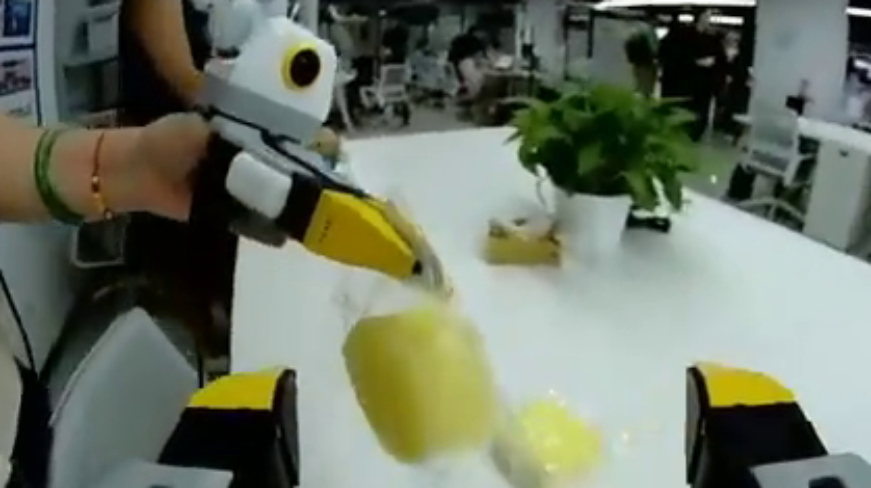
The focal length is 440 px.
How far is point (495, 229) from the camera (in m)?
0.791
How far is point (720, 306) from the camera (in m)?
0.632
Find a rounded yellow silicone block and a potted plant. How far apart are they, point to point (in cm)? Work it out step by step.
Rounded yellow silicone block: at (418, 374), depth ≈ 16.4 cm
Potted plant: at (614, 148), depth ≈ 72.8 cm
Gap in the image plane ≈ 27.6 cm
Depth gap = 72.8 − 16.4 = 56.4 cm
Straight-line distance = √(gap in the image plane² + depth gap²) = √(27.6² + 56.4²) = 62.8 cm
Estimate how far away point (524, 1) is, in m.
5.257
